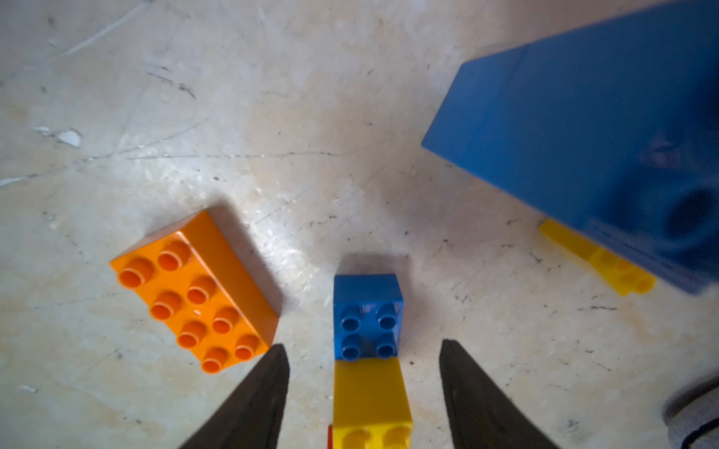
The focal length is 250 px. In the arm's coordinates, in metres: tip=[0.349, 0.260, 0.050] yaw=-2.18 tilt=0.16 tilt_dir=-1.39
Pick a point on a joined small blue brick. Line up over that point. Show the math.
Joined small blue brick: at (367, 314)
Going straight down, the gripper lands at: (358, 325)
Gap right in the image ≈ 0.004 m
Gap up in the image ≈ 0.004 m
Image right, in the arm's axes = (cos(yaw), sin(yaw)) = (cos(-2.18), sin(-2.18)) = (-0.572, -0.820)
Image up, in the arm's axes = (-sin(yaw), cos(yaw)) = (0.820, -0.572)
Move = gap right × image right + gap up × image up = 0.004 × (-0.572, -0.820) + 0.004 × (0.820, -0.572) = (0.001, -0.006) m
Target = tip + move = (0.349, 0.260) + (0.001, -0.006) = (0.350, 0.254) m
Length of the move = √(0.001² + (-0.006)²) = 0.006 m
Lined up to begin with (within 0.02 m)? 0.006 < 0.02, so yes
